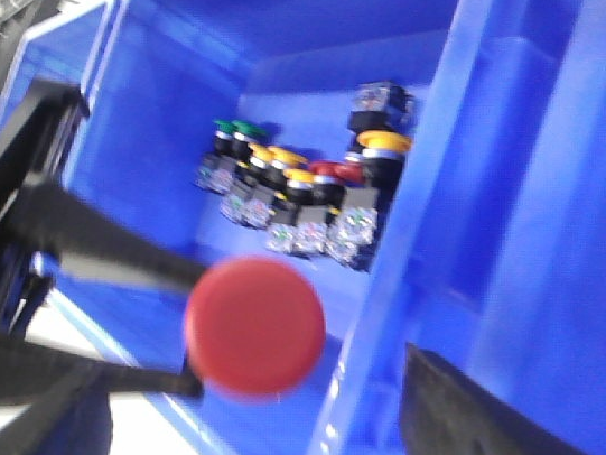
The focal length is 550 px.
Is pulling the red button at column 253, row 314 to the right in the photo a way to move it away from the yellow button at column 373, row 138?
No.

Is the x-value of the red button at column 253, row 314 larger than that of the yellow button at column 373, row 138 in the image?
No.

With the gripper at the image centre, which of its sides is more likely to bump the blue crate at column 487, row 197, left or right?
Right.

